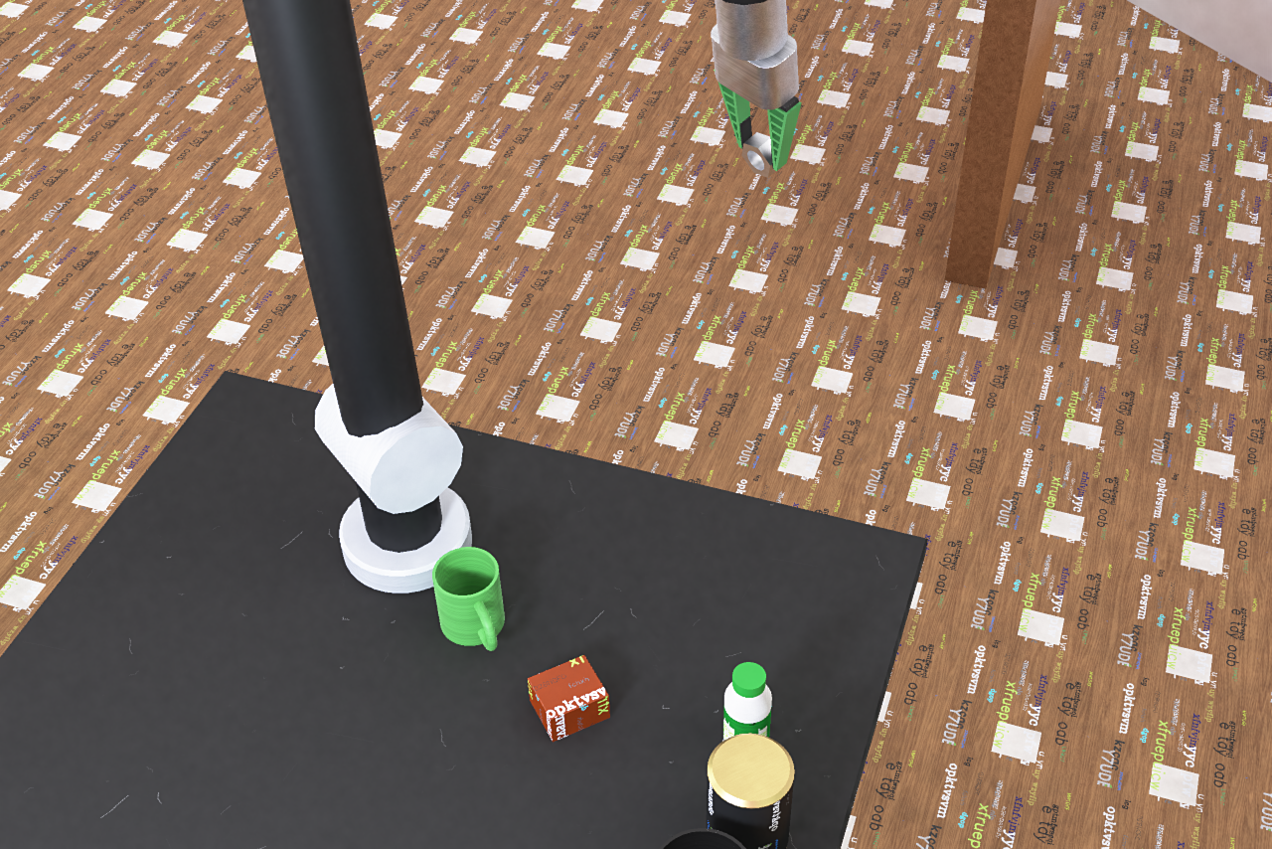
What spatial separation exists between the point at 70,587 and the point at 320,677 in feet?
0.994

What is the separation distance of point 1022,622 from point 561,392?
39.45 inches

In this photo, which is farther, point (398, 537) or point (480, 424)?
point (480, 424)

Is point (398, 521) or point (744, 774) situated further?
point (398, 521)

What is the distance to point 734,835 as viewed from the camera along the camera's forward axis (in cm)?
135.1

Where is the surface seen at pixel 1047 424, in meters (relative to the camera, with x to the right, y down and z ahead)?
(0.794, 0.001, 3.039)

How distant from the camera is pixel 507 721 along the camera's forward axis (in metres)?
1.510

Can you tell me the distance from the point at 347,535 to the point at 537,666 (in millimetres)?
251

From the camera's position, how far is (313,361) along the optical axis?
3214 mm

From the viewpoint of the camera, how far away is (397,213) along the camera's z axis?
3.565 m

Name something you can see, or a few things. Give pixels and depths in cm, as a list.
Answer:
- can [750,790]: 132.3 cm
- box [568,698]: 148.2 cm

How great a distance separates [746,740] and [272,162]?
8.835 ft

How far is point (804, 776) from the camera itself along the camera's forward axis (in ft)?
4.787

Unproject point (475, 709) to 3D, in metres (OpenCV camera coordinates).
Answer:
(-0.155, 0.275, 1.520)

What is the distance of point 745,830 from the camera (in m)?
1.341

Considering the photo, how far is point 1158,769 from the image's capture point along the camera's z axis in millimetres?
2486

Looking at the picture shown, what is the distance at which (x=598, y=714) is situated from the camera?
1.497 m
